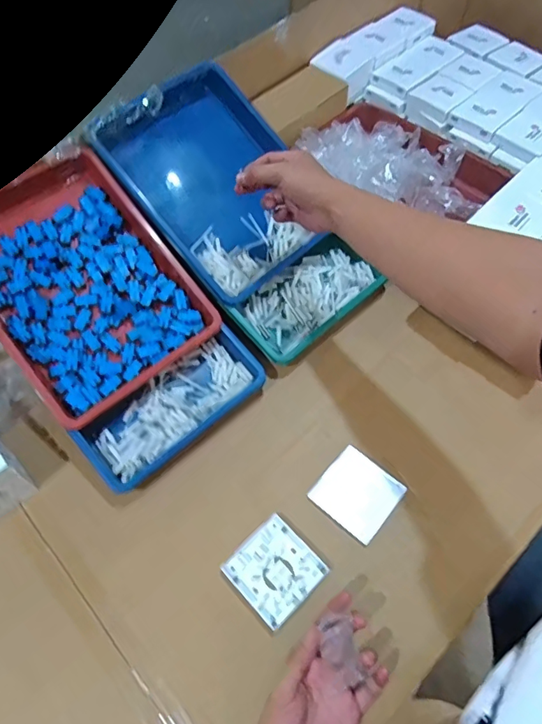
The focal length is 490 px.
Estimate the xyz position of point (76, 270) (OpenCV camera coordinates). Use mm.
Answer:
(-258, -121, 644)

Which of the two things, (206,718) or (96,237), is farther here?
(96,237)

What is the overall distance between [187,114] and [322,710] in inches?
30.08

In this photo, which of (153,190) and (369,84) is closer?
(153,190)

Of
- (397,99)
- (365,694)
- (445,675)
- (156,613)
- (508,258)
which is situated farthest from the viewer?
(445,675)

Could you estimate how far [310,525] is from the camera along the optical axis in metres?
0.57

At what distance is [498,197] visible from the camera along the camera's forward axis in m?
0.65

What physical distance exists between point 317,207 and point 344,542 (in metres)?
0.38

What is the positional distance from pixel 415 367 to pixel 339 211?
260mm

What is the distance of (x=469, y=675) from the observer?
1075 mm

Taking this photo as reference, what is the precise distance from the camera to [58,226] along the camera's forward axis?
25.82 inches

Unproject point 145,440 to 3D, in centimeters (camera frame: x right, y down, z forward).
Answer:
(-15.8, 9.8, 61.1)

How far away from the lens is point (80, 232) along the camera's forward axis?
2.160 ft

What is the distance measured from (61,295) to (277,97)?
0.56m

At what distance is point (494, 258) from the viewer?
391 millimetres

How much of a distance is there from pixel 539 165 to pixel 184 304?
545 millimetres

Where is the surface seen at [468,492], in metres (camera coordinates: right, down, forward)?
(0.238, 0.157, 0.587)

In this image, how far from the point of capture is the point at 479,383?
2.144 feet

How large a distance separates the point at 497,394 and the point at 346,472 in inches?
9.09

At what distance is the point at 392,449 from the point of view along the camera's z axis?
61.5 centimetres

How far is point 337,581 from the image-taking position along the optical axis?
1.766 feet

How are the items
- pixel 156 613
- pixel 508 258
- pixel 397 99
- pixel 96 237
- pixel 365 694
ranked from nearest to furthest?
pixel 508 258
pixel 365 694
pixel 156 613
pixel 96 237
pixel 397 99

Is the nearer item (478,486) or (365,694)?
(365,694)
